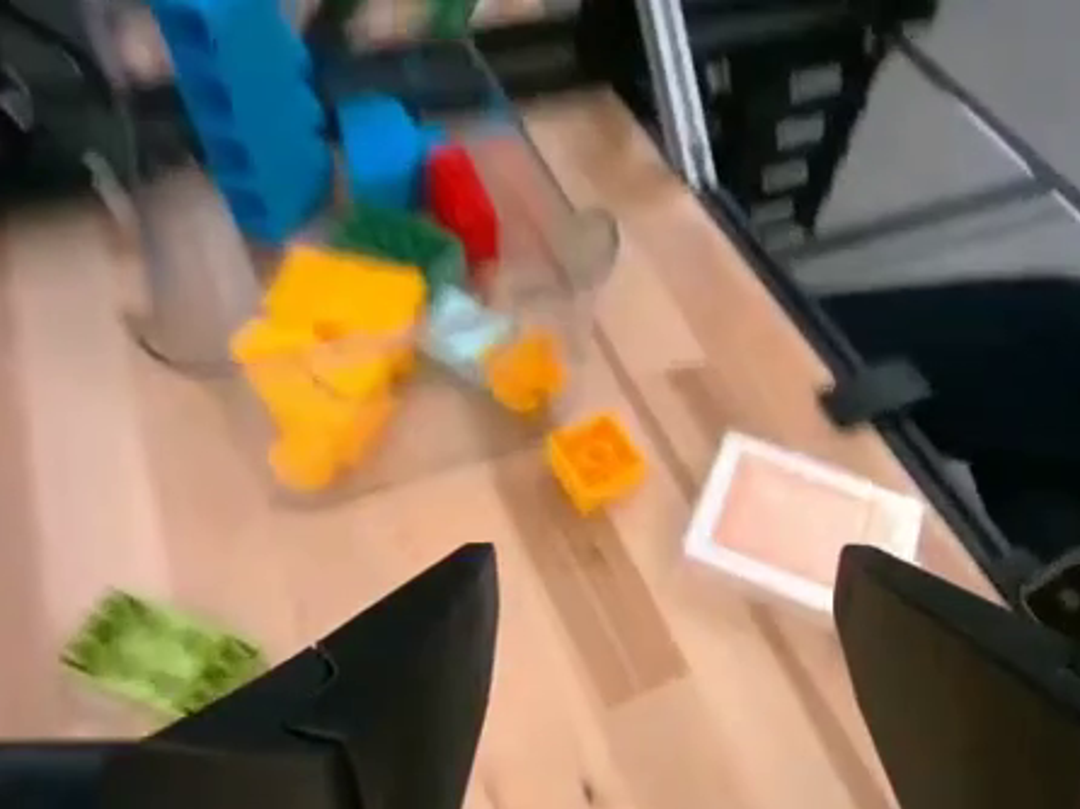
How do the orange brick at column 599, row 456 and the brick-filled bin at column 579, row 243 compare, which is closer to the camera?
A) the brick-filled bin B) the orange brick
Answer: B) the orange brick
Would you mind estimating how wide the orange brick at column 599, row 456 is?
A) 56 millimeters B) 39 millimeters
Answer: B) 39 millimeters
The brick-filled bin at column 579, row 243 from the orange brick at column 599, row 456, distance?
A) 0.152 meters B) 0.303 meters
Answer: A) 0.152 meters
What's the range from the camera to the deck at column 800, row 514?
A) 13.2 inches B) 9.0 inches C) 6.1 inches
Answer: A) 13.2 inches
